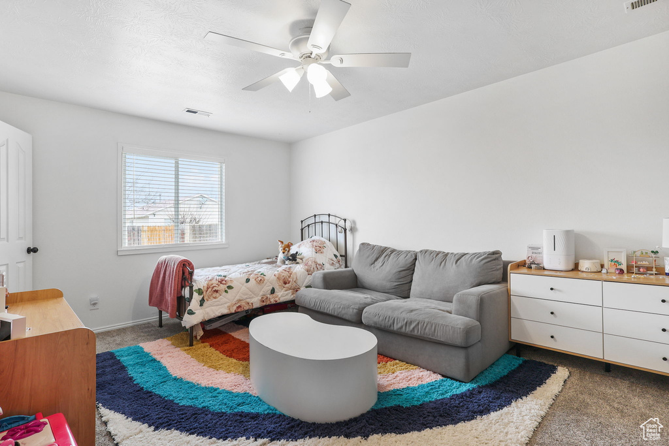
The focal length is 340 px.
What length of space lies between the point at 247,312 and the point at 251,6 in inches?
113

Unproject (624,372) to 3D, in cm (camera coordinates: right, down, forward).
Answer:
(207, 107, 245)

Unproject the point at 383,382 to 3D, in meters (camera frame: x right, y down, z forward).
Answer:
(0.34, 1.10, 2.37)

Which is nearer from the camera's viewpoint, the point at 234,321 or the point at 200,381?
the point at 200,381

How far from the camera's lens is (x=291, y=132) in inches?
189

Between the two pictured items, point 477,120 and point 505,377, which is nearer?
point 505,377

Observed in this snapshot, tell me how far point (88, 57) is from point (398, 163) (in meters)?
3.03

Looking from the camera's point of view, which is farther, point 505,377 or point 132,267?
point 132,267

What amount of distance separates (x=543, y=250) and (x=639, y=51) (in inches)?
63.2

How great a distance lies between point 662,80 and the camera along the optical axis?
8.03 ft

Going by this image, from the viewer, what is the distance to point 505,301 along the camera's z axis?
2.76 metres

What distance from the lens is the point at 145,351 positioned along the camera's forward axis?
3049mm

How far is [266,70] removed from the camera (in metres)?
2.84

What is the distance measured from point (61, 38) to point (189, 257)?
270 centimetres

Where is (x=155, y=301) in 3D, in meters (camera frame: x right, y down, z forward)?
(-1.89, 0.83, 3.63)

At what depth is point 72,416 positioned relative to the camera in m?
1.26

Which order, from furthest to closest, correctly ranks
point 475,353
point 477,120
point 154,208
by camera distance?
point 154,208 → point 477,120 → point 475,353

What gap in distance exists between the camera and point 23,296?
1891mm

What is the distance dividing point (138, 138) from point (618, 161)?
470 centimetres

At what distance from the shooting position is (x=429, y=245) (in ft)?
12.3

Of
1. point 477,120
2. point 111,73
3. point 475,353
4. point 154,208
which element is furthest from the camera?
point 154,208

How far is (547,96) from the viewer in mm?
2926

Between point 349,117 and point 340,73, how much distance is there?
4.06 feet
